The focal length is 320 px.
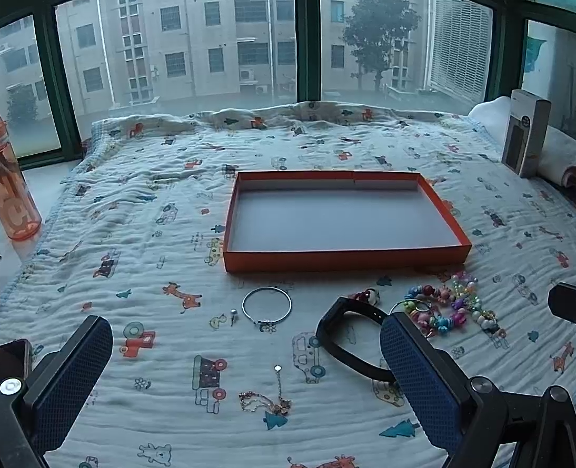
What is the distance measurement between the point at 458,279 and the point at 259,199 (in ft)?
1.00

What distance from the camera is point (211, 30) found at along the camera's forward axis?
0.62 metres

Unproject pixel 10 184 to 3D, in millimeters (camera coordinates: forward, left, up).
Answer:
(377, 444, 78)

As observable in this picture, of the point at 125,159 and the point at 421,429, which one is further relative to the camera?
the point at 125,159

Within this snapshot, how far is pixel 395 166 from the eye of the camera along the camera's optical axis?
59.3 cm

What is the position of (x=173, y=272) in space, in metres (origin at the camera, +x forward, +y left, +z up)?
(0.362, 0.134, -0.047)

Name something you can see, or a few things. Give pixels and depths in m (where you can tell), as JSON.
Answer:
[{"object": "dark green framed bay window", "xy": [305, 30]}, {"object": "translucent orange plastic water bottle", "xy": [2, 182]}, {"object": "pendant", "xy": [275, 405], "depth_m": 0.239}]

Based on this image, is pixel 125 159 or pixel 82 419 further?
pixel 125 159

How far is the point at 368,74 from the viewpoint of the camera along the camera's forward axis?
750mm

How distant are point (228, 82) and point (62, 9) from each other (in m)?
0.47

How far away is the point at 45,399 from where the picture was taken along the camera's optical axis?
55 mm

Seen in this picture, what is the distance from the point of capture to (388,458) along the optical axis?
0.20 meters

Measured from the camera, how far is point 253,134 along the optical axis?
694 millimetres

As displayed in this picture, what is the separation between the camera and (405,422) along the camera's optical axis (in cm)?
22.2

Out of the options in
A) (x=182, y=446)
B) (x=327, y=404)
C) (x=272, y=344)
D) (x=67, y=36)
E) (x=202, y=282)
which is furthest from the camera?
(x=67, y=36)

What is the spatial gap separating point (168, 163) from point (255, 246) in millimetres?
296

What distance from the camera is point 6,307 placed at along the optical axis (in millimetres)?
291

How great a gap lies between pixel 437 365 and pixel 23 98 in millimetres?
955
